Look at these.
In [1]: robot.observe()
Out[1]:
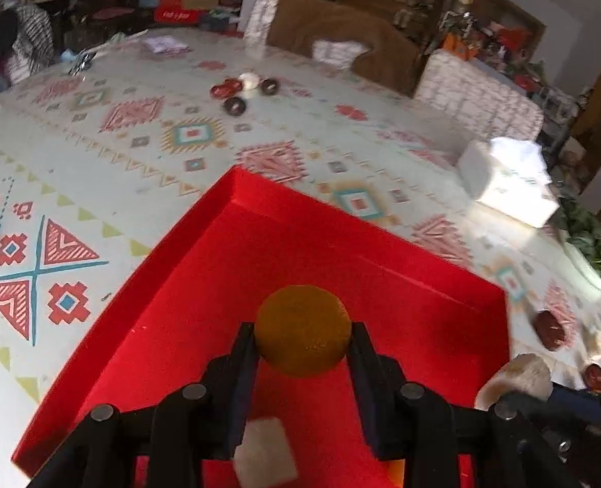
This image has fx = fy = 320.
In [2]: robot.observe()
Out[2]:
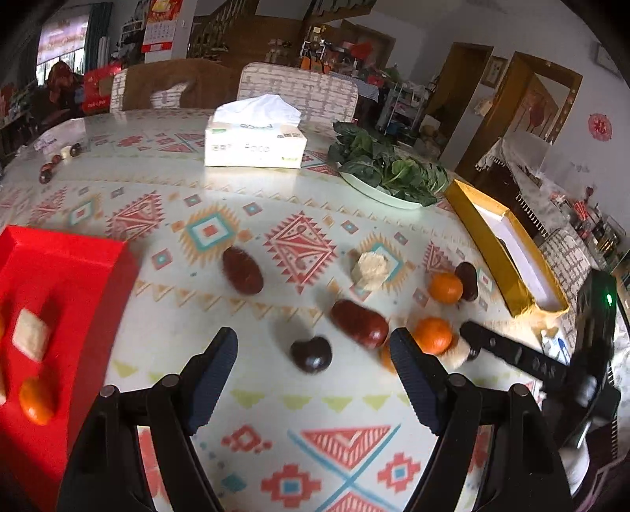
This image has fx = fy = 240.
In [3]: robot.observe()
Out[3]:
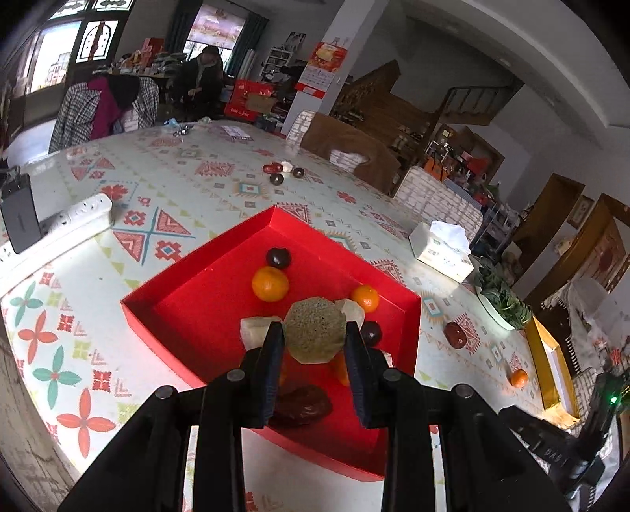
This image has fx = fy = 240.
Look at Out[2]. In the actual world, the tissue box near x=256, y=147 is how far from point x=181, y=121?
283 mm
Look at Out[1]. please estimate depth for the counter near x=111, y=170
242 mm
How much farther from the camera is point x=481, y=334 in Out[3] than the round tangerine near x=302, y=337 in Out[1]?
266 mm
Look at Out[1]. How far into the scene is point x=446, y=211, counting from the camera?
327 mm
